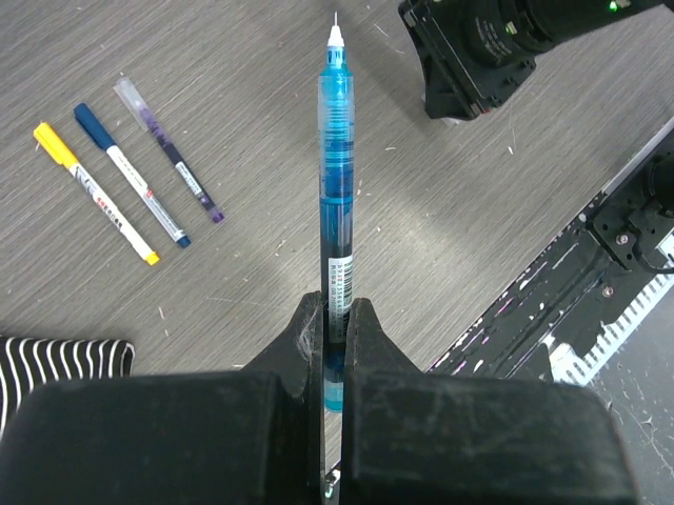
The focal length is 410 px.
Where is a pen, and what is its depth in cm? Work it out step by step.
Location: (45, 136)
Edges: (38, 126), (152, 264)
Span in the image = √((152 − 38)² + (264 − 126)²) = 179 px
True span ≈ 13.9 cm
Distance = focal length × true span / span in the image = 410 × 13.9 / 179 = 31.8 cm
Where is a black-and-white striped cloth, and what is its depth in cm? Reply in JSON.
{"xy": [32, 362], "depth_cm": 30.8}
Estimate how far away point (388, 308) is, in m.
0.377
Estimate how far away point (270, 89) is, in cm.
36.6
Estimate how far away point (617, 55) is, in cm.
43.5
